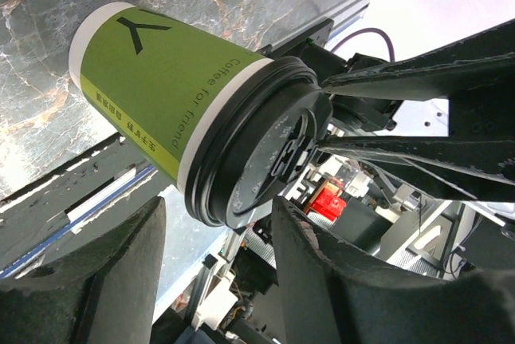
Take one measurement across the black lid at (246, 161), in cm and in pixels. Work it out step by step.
True size ≈ 8.1 cm
Edge pixels: (204, 221), (311, 71)
Apparent size = √((311 - 204)² + (221 - 71)²) = 184 px
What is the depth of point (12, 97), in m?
0.174
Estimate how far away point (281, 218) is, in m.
0.116
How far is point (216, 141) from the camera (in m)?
0.132
